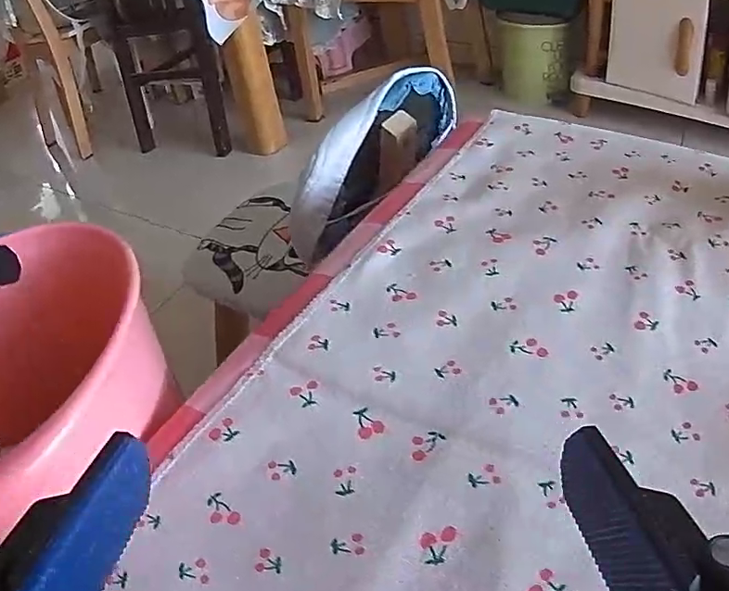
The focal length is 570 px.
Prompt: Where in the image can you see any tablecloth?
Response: (543, 339)

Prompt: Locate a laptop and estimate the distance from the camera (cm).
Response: no laptop in view

